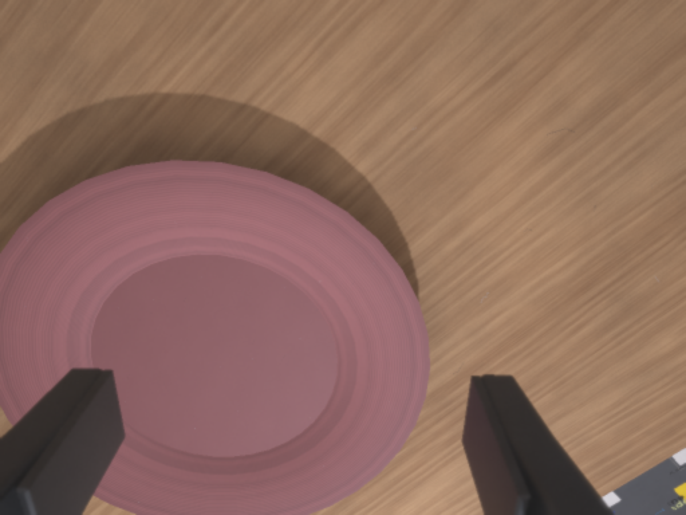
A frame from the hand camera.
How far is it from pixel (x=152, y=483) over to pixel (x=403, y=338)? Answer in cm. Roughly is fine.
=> I get 18 cm.
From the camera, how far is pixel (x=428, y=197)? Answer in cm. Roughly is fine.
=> It's about 25 cm away.
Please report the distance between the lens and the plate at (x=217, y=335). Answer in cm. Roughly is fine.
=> Looks like 28 cm.
